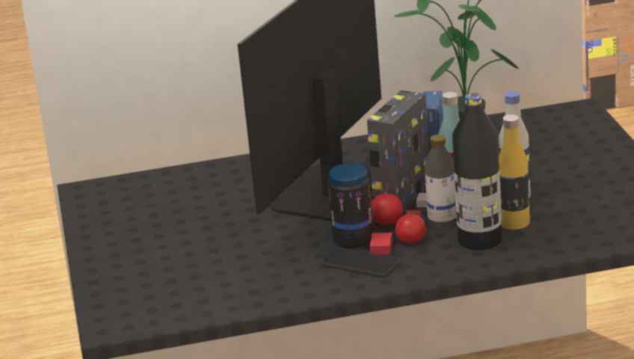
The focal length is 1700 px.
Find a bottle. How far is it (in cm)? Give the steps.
Pixel: (440, 185)
Opposite edges: (437, 134), (442, 227)
Size in the image = √((442 - 437)² + (227 - 134)²) = 93 px
Physical size ≈ 19.4 cm
Distance from the camera = focal length × physical size / size in the image = 1700 × 19.4 / 93 = 354.6 cm
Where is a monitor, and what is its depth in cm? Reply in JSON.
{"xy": [306, 98], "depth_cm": 345.9}
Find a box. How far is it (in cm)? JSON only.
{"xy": [399, 146], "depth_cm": 344.5}
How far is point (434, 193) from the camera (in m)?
3.397
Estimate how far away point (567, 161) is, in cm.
365.7
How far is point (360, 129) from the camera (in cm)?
398.8
